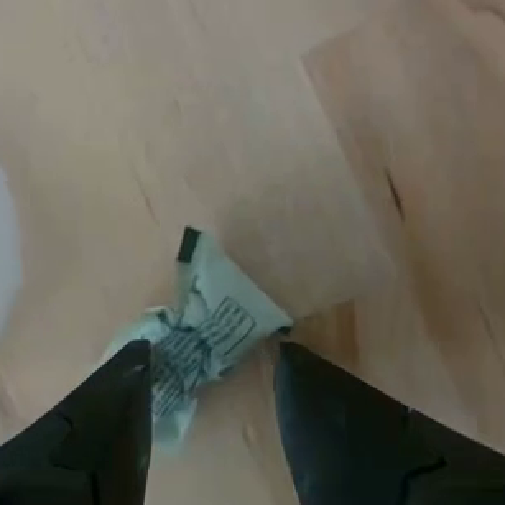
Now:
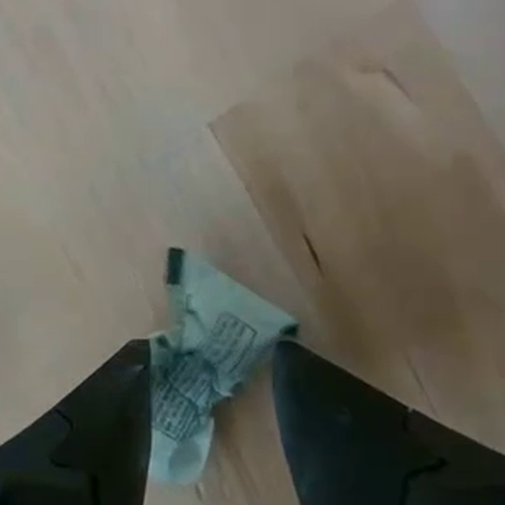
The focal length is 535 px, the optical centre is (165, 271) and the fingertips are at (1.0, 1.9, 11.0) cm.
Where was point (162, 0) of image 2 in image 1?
out of view
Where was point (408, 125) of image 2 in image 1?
out of view
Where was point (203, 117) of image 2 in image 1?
[297, 48]
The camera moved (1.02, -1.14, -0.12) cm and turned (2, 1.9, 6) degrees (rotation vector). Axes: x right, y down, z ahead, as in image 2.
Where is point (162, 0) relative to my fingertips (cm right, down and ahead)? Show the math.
In image 1: out of view, so can't triangulate
Depth by eye ≈ 10.7 cm
Right of the camera = (x - centre x) × depth / focal length = (162 - 165) × 10.7 / 535 = -0.1 cm
Down from the camera = (y - centre y) × depth / focal length = (0 - 271) × 10.7 / 535 = -5.4 cm
Offset = (right, down, depth) - fingertips = (-0.1, -5.4, 10.7) - (1.0, 1.9, 11.0) = (-1.1, -7.3, -0.3) cm
Would closing now pinch that exact spot? no
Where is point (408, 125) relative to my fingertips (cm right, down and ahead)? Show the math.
In image 1: out of view, so can't triangulate
Depth by eye ≈ 9.8 cm
Right of the camera = (x - centre x) × depth / focal length = (408 - 165) × 9.8 / 535 = 4.5 cm
Down from the camera = (y - centre y) × depth / focal length = (125 - 271) × 9.8 / 535 = -2.7 cm
Offset = (right, down, depth) - fingertips = (4.5, -2.7, 9.8) - (1.0, 1.9, 11.0) = (3.5, -4.6, -1.2) cm
Would closing now pinch that exact spot? no
